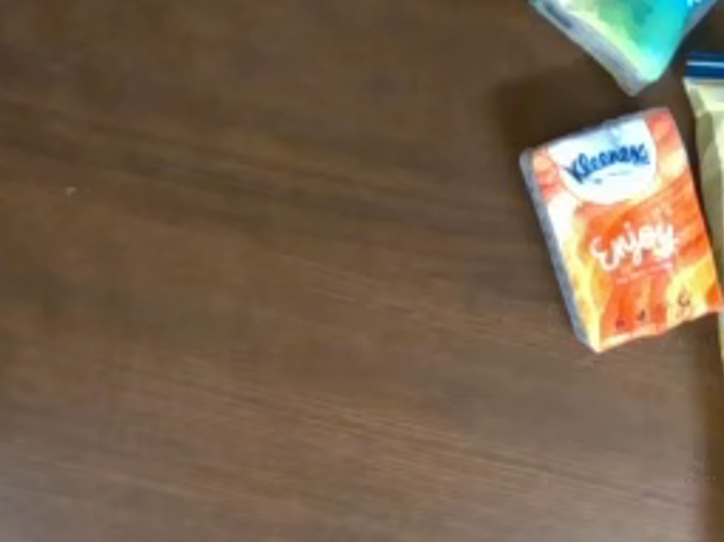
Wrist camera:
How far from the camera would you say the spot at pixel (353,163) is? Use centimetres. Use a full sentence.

Along the camera's viewing axis, the spot at pixel (353,163) is 33.8 cm out.

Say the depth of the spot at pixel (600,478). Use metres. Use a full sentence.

The estimated depth of the spot at pixel (600,478) from the camera is 0.342 m.

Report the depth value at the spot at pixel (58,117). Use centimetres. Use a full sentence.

The camera is separated from the spot at pixel (58,117) by 33.7 cm.

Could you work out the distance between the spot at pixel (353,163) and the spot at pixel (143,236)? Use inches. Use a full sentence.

The distance of the spot at pixel (353,163) from the spot at pixel (143,236) is about 3.1 in.

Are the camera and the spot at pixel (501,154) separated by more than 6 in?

yes

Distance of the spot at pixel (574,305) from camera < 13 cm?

no

